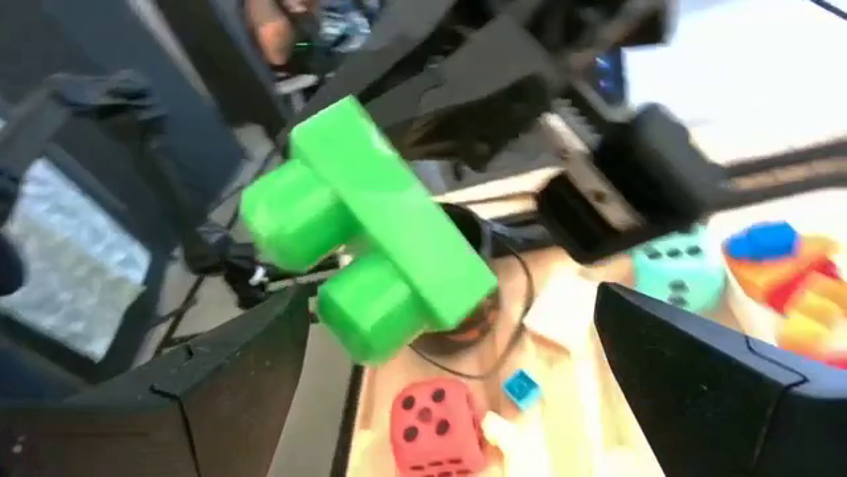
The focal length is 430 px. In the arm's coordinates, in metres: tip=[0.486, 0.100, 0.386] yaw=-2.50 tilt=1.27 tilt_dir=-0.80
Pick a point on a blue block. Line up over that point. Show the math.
Blue block: pixel (522, 388)
Where the gripper would land: (463, 307)
Gap right in the picture ≈ -0.049 m, ignoring height (the point only appears right of the landing spot because of the viewpoint)
Gap up in the picture ≈ 0.189 m, ignoring height (the point only appears below the landing spot because of the viewpoint)
Picture right, in the arm's axes = (cos(yaw), sin(yaw)) = (cos(-2.50), sin(-2.50)) = (-0.801, -0.598)
Picture up, in the arm's axes = (-sin(yaw), cos(yaw)) = (0.598, -0.801)
Move = gap right × picture right + gap up × picture up = -0.049 × (-0.801, -0.598) + 0.189 × (0.598, -0.801) = (0.152, -0.122) m
New position = tip + move = (0.486, 0.100) + (0.152, -0.122) = (0.638, -0.022) m
Distance to move = √(0.152² + (-0.122)²) = 0.195 m
Lined up already (within 0.02 m)? 0.195 ≥ 0.02, so no
